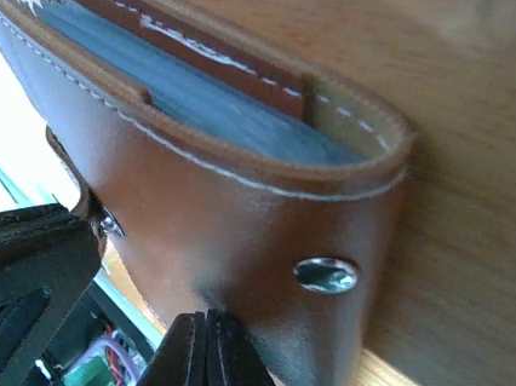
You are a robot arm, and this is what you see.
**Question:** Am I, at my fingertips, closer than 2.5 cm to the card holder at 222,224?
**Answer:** no

